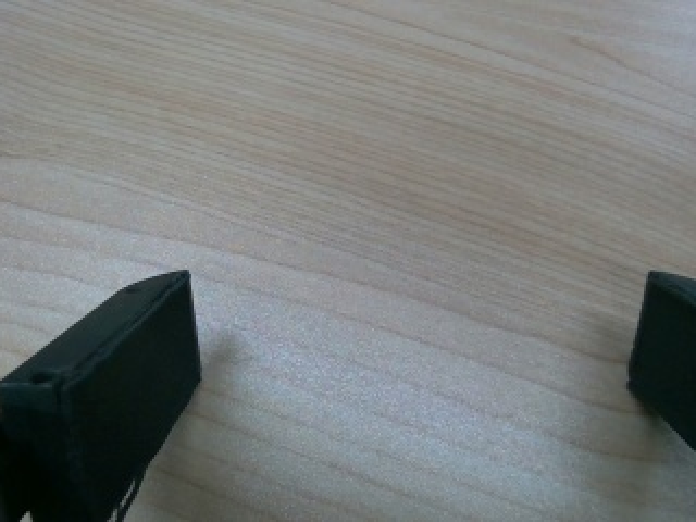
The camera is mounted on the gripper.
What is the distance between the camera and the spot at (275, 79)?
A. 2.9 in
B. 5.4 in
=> B
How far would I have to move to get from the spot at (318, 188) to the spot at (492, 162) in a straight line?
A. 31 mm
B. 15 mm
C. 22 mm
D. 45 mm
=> D
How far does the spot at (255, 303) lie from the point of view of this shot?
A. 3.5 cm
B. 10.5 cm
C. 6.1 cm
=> B
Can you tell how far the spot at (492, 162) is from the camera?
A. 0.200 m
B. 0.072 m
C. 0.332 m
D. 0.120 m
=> D
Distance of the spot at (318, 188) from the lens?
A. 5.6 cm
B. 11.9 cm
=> B
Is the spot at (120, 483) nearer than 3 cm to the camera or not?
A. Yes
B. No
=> B
